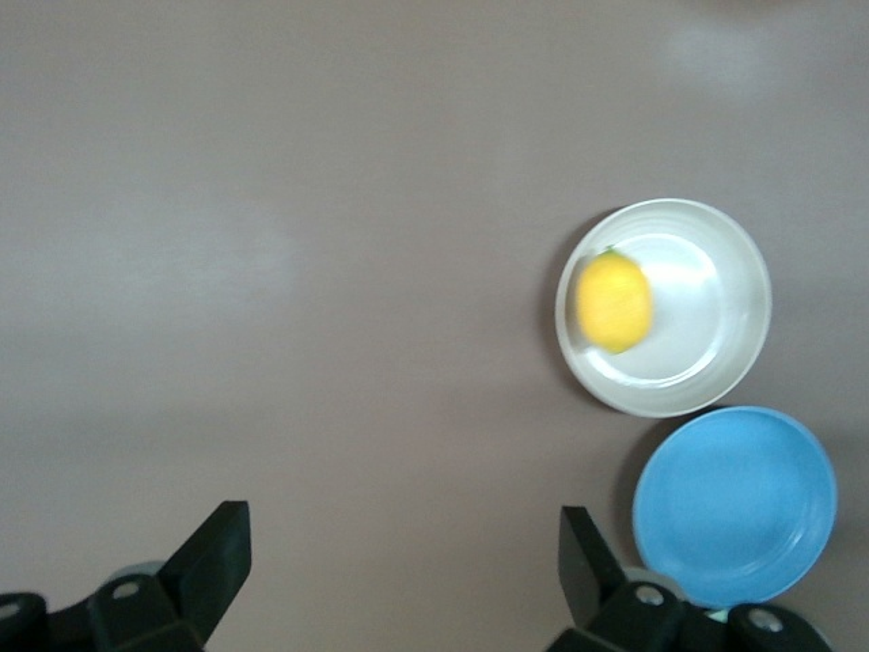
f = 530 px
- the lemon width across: 6.2 centimeters.
